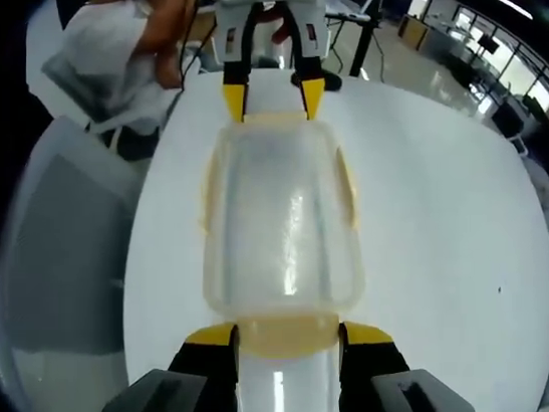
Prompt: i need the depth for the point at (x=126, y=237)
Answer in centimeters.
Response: Looks like 25.5 cm.

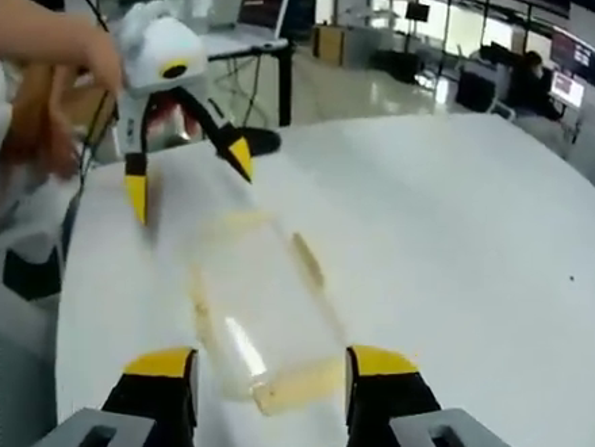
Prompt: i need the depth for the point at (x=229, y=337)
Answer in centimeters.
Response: Looks like 21.3 cm.

